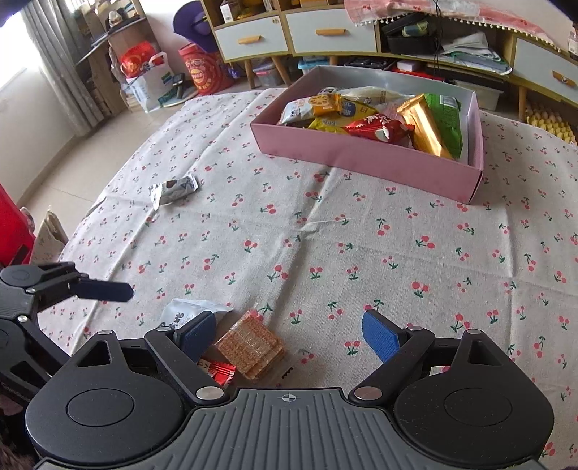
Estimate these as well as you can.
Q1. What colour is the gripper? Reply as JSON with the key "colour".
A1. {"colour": "black"}

Q2. In this photo, does point (393,203) lie less than 60 cm from the point the shot was taken from? Return a boolean.
A2. True

Q3. What's the difference between how far point (201,153) is and how far the silver packet seen at (173,190) is from the camera in cm?
A3. 5.7 cm

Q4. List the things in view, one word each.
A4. Table, tablecloth, box, packets, gripper, drawers, bags, curtain, floor

Q5. Point (302,42) or point (508,270), farther from camera?
A5. Point (302,42)

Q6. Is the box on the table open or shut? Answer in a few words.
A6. Open at the top

Q7. Please report the distance between the lens and the pink box seen at (361,155). Answer in cm.
A7. 24.4 cm

